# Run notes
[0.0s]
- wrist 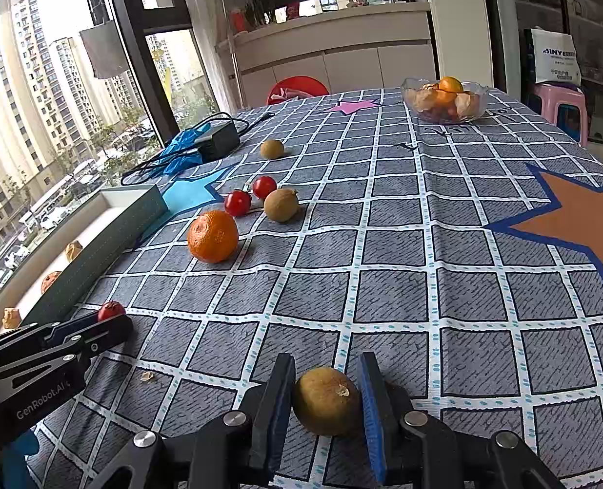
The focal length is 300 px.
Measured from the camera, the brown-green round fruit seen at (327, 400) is 0.093 meters away.
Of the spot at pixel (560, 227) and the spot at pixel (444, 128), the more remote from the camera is the spot at pixel (444, 128).
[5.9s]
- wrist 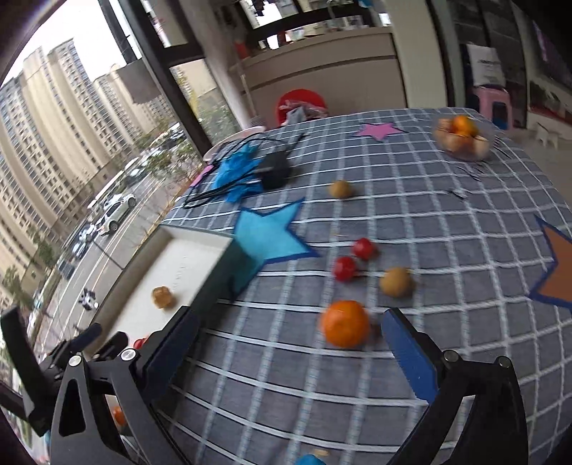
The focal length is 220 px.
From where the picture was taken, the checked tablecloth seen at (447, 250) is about 0.177 meters away.
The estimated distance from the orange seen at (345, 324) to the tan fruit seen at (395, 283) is 0.055 meters.
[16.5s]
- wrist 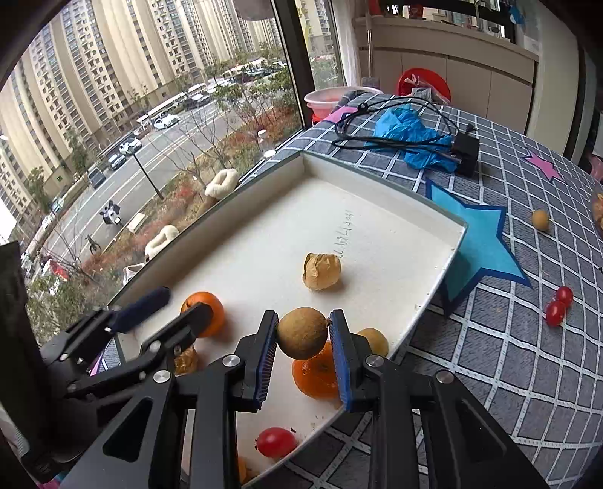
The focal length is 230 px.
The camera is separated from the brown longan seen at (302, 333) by 0.104 meters.
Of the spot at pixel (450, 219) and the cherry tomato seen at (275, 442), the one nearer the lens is the cherry tomato seen at (275, 442).
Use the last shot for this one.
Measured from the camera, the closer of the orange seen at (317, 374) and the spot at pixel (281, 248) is the orange seen at (317, 374).
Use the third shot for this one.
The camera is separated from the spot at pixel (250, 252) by 0.220 meters.
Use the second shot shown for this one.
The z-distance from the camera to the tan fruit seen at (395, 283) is 0.162 meters.
